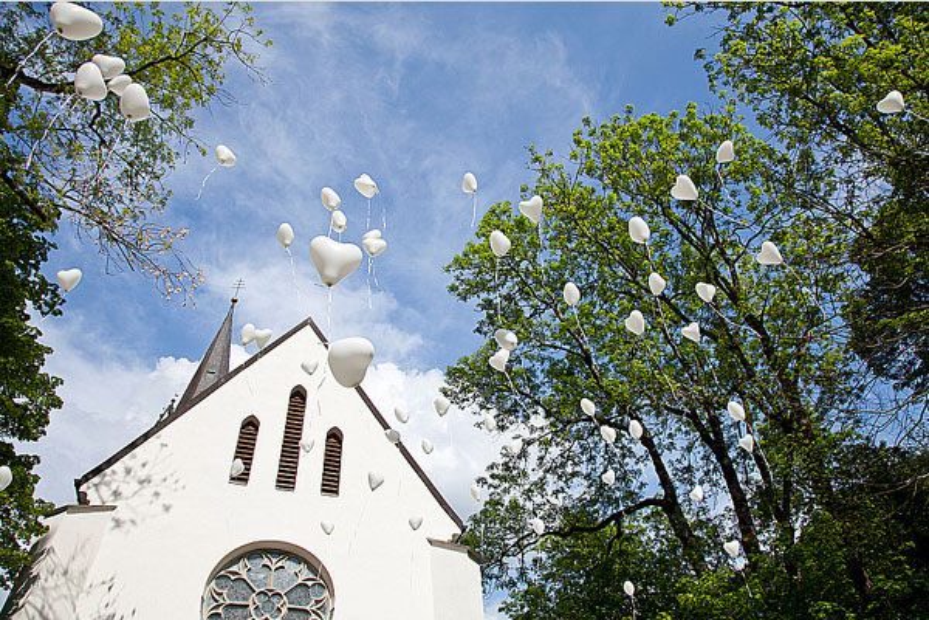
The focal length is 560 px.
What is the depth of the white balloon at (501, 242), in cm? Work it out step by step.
Opposite edges: (498, 230), (498, 258)
Real size ≈ 35.1 cm
Size in the image = 258 - 230 = 28 px
Distance from the camera = focal length · real size / size in the image = 560 · 35.1 / 28 = 702.0 cm
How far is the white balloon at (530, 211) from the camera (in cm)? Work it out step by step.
Opposite edges: (535, 195), (535, 223)
Real size ≈ 34.8 cm
Size in the image = 223 - 195 = 28 px
Distance from the camera = focal length · real size / size in the image = 560 · 34.8 / 28 = 696.0 cm
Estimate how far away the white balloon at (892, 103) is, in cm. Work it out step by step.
Opposite edges: (876, 105), (905, 105)
Real size ≈ 30.1 cm
Size in the image = 905 - 876 = 29 px
Distance from the camera = focal length · real size / size in the image = 560 · 30.1 / 29 = 581.2 cm
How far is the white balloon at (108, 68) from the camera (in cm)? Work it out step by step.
Opposite edges: (91, 61), (124, 61)
Real size ≈ 32.8 cm
Size in the image = 124 - 91 = 33 px
Distance from the camera = focal length · real size / size in the image = 560 · 32.8 / 33 = 556.6 cm
